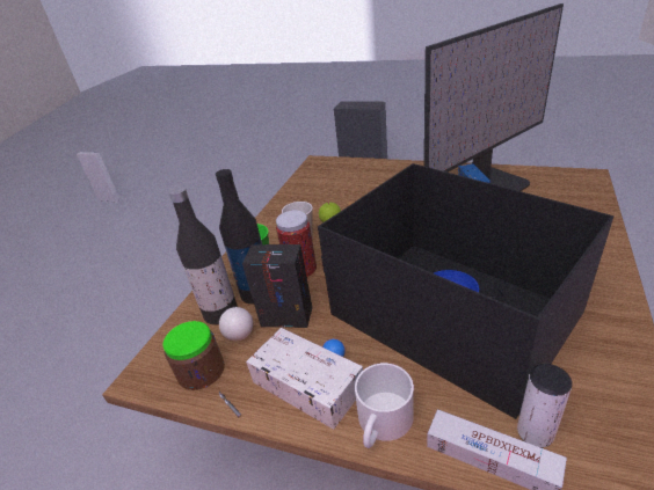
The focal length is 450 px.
range delta the bottle at (237, 231) minus the box at (306, 377) (centimetres): 14.7
the jar at (194, 355) distance from viewpoint (centimetres): 76.4
depth difference (the surface at (429, 260) farther than the can at (544, 404)) (centimetres): 44.9
